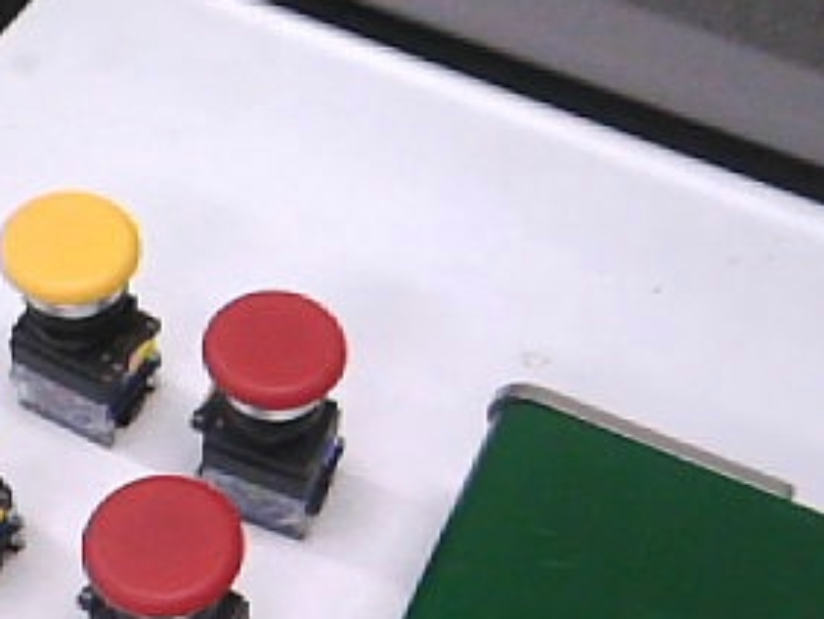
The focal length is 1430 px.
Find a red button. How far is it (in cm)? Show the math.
Pixel: (162, 547)
Endpoints: (83, 548), (241, 548)
Apparent size = 241 - 83 = 158 px
True size ~ 3.7 cm
Distance from the camera = focal length * true size / apparent size = 1430 * 3.7 / 158 = 33.5 cm
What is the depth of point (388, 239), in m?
0.498
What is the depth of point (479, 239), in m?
0.502
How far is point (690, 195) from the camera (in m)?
0.524
